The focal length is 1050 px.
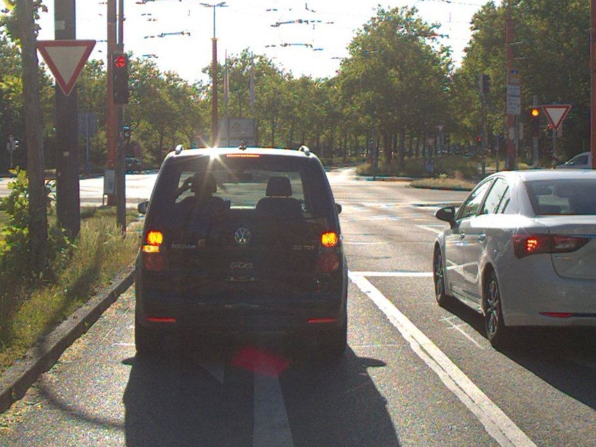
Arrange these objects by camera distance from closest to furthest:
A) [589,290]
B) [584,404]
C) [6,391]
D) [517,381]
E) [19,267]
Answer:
[6,391] → [584,404] → [517,381] → [589,290] → [19,267]

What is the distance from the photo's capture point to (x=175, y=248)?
26.4 feet

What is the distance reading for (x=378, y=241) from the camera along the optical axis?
21.6 meters

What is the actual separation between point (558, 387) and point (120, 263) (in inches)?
302

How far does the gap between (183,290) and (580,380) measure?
9.77 ft

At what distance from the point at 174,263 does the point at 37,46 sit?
5.17 m

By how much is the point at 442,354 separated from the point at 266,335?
1458 mm

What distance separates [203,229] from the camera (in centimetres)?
801

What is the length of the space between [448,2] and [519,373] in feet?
90.8

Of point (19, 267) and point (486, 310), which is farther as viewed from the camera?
point (19, 267)

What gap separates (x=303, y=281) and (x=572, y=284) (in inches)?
82.4

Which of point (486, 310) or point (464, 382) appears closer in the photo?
point (464, 382)

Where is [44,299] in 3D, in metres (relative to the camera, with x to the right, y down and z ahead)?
(-2.46, 0.70, 10.21)

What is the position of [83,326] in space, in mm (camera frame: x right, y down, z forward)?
(-1884, 863, 9244)

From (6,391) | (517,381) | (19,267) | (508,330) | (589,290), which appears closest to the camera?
(6,391)

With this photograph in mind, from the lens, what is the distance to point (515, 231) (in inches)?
345

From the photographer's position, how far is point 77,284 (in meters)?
11.9

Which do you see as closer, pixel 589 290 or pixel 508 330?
pixel 589 290

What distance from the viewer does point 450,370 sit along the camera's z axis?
800cm

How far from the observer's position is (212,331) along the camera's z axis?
26.8 feet

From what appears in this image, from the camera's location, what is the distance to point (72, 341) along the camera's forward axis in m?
8.61

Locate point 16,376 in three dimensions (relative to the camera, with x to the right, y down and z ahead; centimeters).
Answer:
(-183, 95, 687)

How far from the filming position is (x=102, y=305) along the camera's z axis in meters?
10.5
